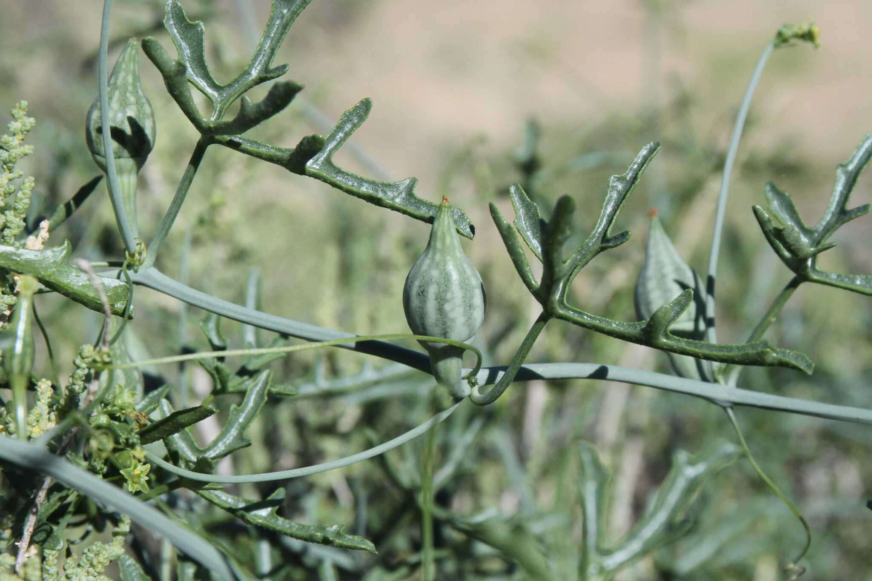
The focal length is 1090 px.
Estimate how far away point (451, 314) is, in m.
0.218
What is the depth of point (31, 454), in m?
0.181
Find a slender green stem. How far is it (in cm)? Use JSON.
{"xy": [296, 348], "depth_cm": 21.9}
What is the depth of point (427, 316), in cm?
21.8
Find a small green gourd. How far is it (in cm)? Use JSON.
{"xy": [124, 127], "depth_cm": 23.8}
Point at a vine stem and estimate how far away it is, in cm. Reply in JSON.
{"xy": [308, 469], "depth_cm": 21.7}
